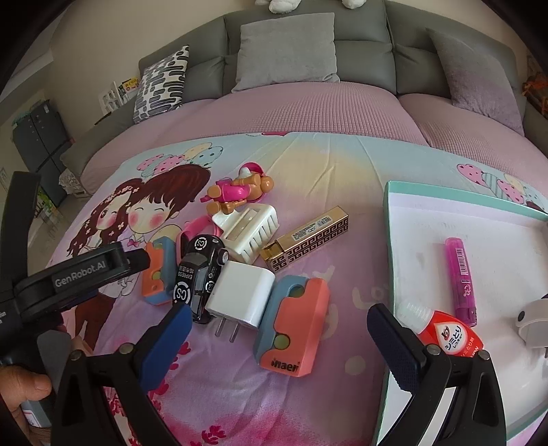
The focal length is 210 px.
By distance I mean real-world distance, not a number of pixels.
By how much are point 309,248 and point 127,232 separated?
0.842 feet

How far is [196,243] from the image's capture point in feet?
0.54

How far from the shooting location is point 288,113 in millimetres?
403

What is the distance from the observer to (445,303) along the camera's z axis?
0.400 ft

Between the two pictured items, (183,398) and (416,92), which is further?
(416,92)

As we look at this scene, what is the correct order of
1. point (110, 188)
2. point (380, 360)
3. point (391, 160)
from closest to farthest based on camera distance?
1. point (380, 360)
2. point (391, 160)
3. point (110, 188)

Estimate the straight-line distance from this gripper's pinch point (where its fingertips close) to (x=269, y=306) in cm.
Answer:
1.8

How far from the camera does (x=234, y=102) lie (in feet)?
1.80

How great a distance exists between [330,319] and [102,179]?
1.06 metres

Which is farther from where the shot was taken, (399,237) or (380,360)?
(399,237)

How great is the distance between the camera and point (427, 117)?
0.38 meters

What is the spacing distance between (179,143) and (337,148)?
35.0 centimetres

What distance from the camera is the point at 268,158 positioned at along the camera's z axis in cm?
28.0

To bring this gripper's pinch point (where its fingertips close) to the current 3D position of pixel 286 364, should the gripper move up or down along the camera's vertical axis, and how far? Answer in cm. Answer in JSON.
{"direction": "down", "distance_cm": 3.9}

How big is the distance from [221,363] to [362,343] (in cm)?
10.4

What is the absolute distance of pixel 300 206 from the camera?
0.702 ft

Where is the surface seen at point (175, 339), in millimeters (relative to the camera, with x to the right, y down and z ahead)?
(-48, 46, 84)

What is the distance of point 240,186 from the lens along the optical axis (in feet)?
0.62

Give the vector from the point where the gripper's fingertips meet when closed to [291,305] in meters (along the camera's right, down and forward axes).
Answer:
(0.008, 0.006, 0.010)

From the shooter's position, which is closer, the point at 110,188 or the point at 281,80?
the point at 110,188

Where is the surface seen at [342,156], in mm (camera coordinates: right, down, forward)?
(85, -113, 253)

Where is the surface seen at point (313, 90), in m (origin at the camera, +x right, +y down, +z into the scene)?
(0.103, -0.441, 0.492)

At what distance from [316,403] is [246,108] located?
0.60 m

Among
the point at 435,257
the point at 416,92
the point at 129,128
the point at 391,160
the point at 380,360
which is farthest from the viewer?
the point at 129,128

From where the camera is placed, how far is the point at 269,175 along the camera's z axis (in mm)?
254

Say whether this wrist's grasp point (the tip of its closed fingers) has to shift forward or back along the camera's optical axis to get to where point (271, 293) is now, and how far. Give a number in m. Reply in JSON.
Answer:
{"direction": "forward", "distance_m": 0.022}

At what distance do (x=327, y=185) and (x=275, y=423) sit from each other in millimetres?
228
